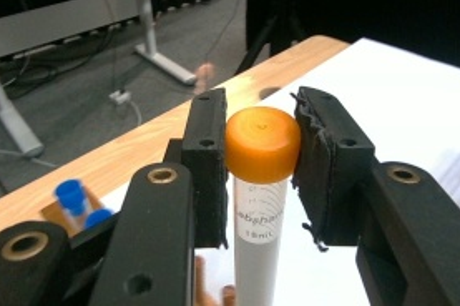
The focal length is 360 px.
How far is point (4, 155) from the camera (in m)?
1.36
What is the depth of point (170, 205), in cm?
6.1
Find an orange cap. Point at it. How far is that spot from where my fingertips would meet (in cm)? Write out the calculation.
Where the fingertips would meet: at (258, 130), depth ≈ 11.4 cm
Orange cap: at (263, 133), depth ≈ 8.3 cm
Forward = object depth − fingertip depth = 8.3 − 11.4 = -3.1 cm
Right of the fingertips ≈ -0.1 cm
Down from the fingertips ≈ -0.1 cm
Total distance = √(forward² + right² + down²) = √((-3.1)² + (-0.1)² + (-0.1)²) = 3.1 cm
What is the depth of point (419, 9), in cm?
107.5
